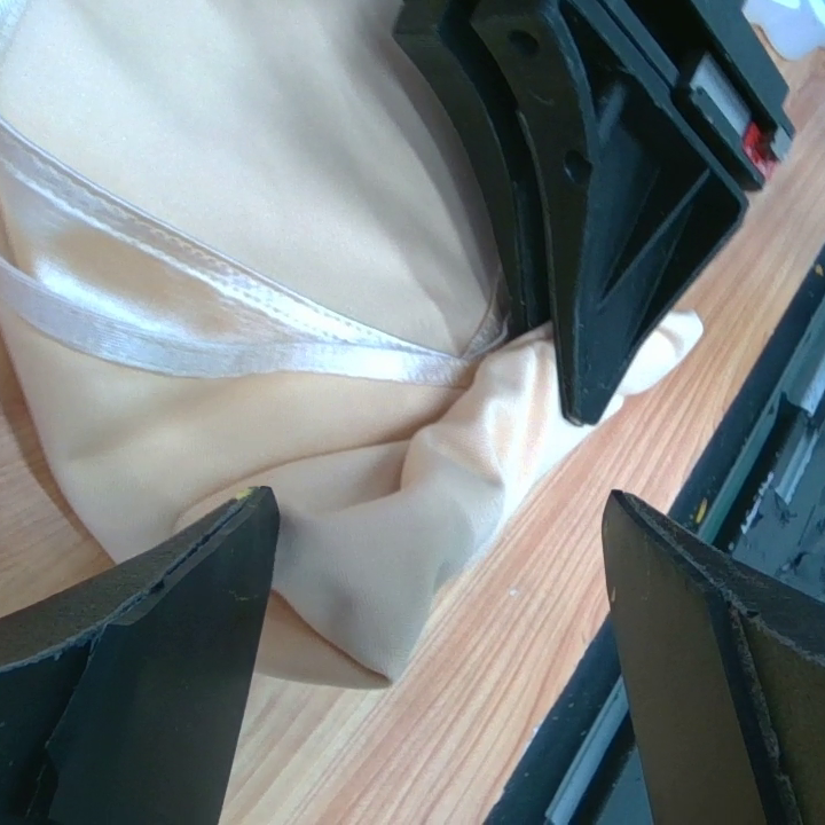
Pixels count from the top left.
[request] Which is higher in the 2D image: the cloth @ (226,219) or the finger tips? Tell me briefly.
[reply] The cloth @ (226,219) is higher in the 2D image.
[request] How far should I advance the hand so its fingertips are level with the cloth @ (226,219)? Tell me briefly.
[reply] Estimated 7.8 centimetres.
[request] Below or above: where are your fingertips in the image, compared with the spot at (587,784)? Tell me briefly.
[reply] In the image, the fingertips are above the spot at (587,784).
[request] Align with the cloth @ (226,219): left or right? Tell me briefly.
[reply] Left for the cloth @ (226,219).
